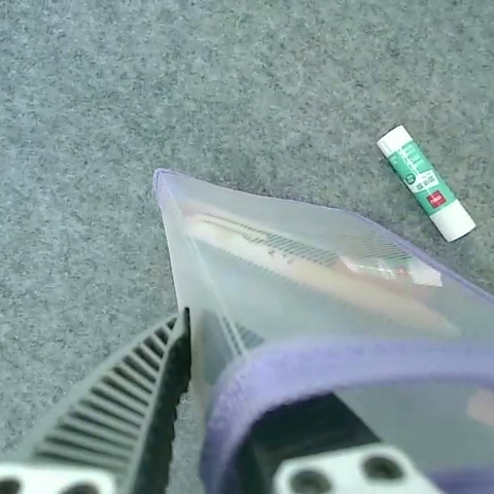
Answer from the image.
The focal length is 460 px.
the glue stick depth (from camera) ... 29.8 centimeters
max dimension of the glue stick ... 8.0 centimeters
